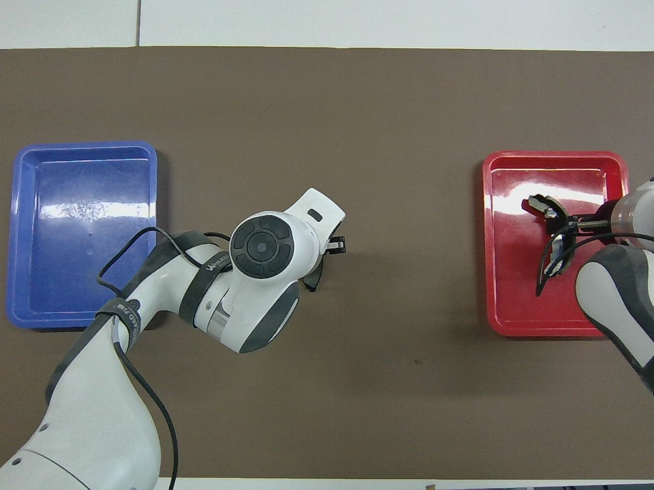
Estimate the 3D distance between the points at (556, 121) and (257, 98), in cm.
57.1
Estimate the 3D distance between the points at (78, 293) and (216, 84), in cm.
46.4
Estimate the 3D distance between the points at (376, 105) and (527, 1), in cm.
36.9
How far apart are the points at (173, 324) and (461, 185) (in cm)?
58.9
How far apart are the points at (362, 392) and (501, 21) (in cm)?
75.7
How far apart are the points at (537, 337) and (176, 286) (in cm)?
63.3
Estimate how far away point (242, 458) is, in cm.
81.4
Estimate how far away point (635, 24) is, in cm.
91.3
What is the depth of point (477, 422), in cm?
81.9
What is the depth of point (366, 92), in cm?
88.8
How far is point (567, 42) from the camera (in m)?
0.907
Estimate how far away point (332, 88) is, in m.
0.893
